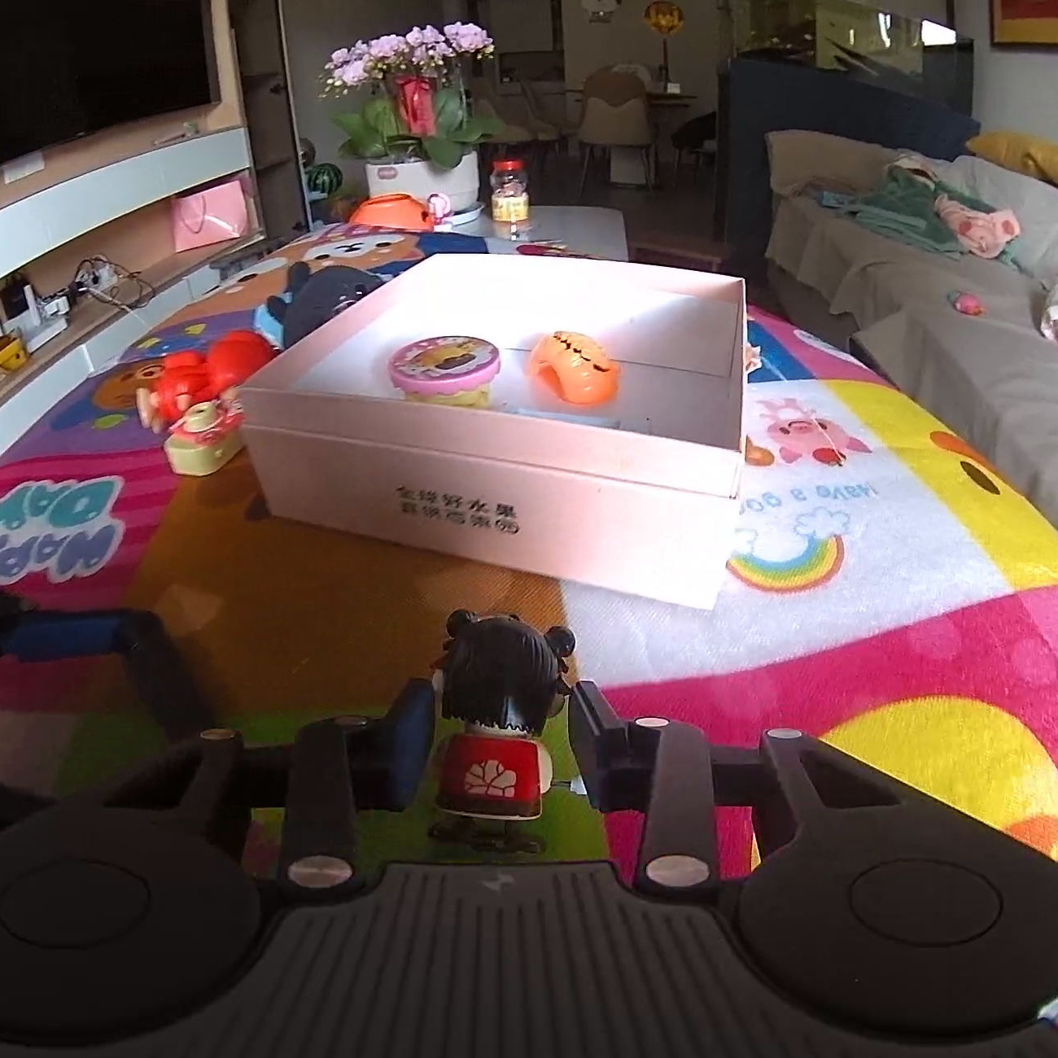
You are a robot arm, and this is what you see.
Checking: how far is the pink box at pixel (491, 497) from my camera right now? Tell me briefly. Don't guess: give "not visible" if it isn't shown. Around 8.4 in.
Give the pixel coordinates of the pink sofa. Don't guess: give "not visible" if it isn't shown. not visible
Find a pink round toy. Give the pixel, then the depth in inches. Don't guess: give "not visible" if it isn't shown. (443, 367), 10.9 in
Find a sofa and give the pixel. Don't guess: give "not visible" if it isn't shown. (925, 301)
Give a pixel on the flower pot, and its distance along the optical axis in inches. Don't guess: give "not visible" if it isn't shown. (422, 176), 43.0 in
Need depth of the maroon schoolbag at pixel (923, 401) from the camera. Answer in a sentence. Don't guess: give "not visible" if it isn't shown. not visible
